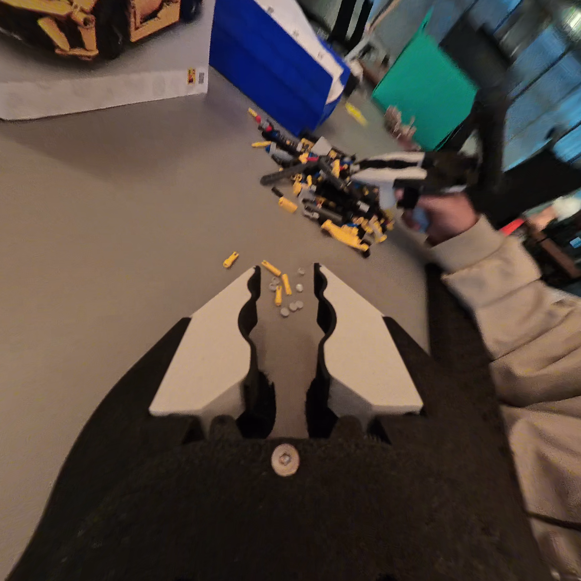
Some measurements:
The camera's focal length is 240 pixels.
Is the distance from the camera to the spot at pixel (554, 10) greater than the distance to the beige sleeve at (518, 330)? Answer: Yep
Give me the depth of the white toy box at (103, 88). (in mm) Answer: Roughly 217 millimeters.
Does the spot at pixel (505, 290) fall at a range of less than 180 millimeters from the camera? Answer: Nope
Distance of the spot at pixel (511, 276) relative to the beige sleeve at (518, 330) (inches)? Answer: Looks like 3.2 inches.
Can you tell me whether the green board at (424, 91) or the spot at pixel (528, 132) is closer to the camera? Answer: The green board at (424, 91) is closer to the camera.
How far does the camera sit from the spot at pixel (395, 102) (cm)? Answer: That's 110.2 centimeters.
